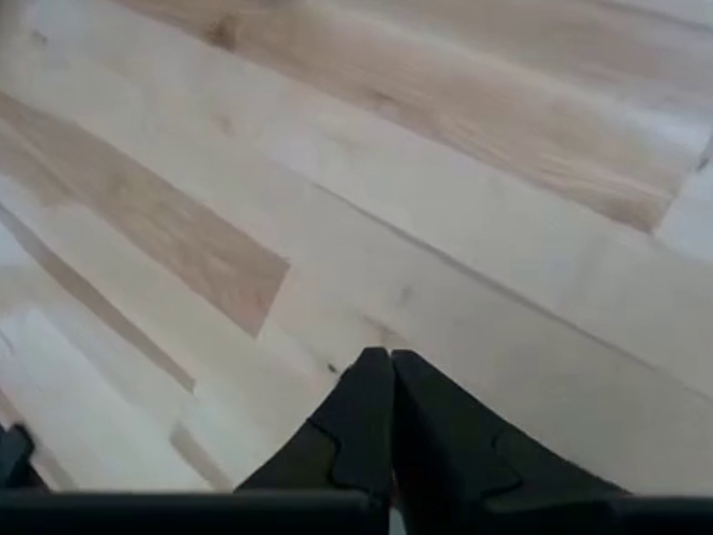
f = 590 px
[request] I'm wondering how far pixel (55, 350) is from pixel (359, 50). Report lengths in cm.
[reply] Approximately 28.8 cm.
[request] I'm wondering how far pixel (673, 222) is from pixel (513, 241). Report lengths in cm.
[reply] Approximately 6.0 cm.
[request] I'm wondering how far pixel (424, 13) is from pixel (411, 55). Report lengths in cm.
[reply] Approximately 2.0 cm.
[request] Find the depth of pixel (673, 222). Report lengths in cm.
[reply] Approximately 22.6 cm.
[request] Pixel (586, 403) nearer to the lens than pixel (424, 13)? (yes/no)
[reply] Yes.
